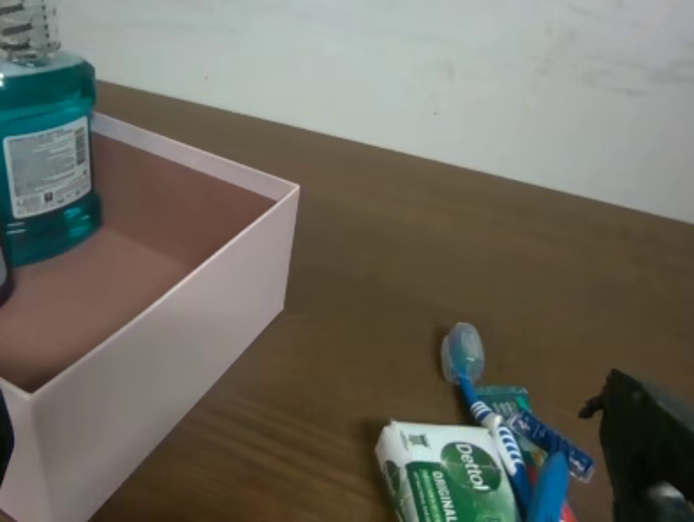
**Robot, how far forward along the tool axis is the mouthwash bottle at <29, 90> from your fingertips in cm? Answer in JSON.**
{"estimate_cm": 24.9}

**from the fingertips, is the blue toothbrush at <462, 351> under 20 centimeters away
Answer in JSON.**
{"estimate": false}

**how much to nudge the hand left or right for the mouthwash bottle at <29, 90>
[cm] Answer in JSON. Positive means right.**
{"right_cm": -14.7}

